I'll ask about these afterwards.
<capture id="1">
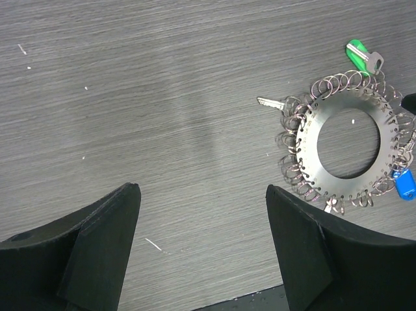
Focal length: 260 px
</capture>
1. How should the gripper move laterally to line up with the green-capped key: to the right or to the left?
right
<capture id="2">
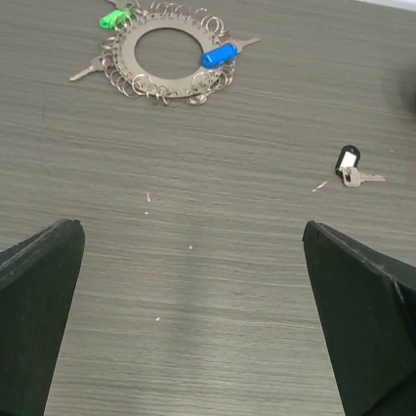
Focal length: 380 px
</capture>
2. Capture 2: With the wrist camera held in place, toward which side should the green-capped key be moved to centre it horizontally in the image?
right
